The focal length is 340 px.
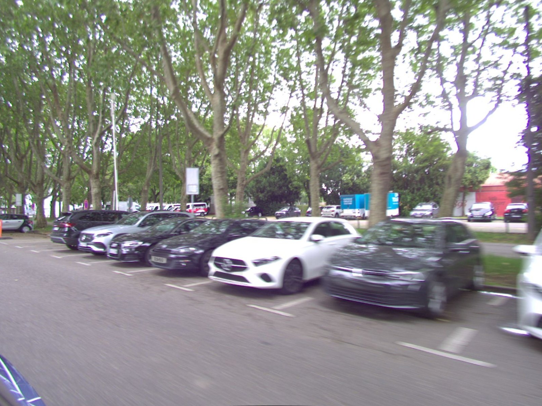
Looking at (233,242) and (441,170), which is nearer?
(233,242)

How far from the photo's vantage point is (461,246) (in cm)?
529

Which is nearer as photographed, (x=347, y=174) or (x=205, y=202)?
(x=347, y=174)

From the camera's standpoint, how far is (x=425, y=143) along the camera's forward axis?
68.3 feet

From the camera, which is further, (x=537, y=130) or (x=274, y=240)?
(x=537, y=130)

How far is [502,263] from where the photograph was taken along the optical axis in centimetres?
877

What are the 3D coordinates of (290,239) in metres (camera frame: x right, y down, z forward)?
(0.40, 0.71, 6.85)

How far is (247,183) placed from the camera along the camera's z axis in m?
24.7

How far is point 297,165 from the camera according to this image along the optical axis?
43.0m

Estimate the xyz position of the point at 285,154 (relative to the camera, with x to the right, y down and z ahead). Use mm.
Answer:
(1986, -6378, 45068)

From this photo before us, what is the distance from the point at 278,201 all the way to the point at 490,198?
25.6 metres

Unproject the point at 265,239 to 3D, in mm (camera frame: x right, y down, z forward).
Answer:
(-113, 728, 6941)

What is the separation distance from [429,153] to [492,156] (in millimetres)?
17658

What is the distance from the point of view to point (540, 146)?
14.1 metres

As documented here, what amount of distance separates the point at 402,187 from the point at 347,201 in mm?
6831

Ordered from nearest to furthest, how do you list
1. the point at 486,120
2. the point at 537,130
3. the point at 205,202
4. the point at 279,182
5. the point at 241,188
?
1. the point at 537,130
2. the point at 486,120
3. the point at 241,188
4. the point at 279,182
5. the point at 205,202

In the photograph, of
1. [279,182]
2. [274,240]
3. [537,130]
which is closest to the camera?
[274,240]

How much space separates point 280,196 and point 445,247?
144ft

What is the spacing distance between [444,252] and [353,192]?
116 ft

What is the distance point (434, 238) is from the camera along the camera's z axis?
24.6 feet

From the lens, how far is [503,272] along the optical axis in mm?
8073

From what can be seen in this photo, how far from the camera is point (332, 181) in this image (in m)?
40.3

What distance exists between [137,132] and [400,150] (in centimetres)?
3366
